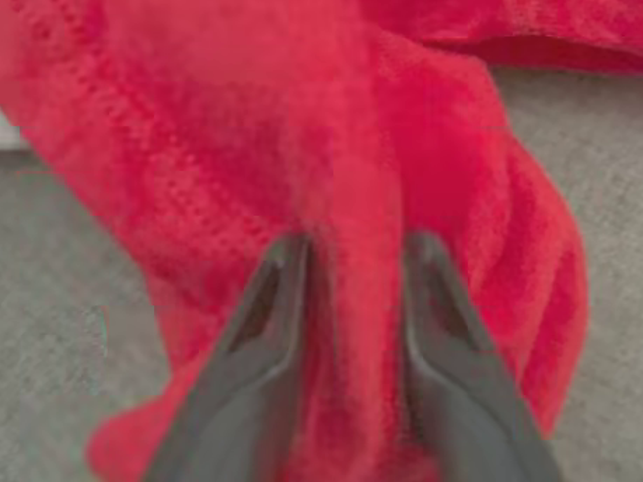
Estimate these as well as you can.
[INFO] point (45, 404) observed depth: 12.5 cm.
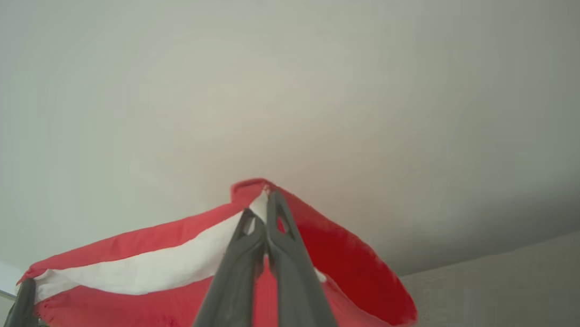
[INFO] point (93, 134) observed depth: 37.7 cm.
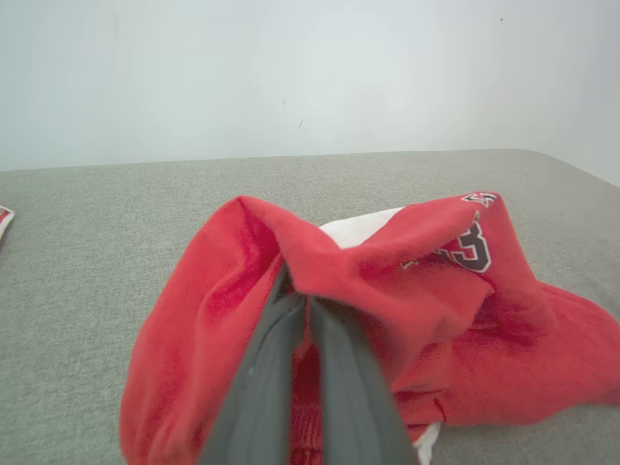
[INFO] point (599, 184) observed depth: 48.8 cm.
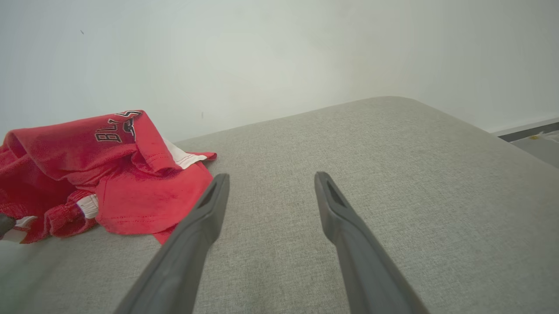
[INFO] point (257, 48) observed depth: 50.8 cm.
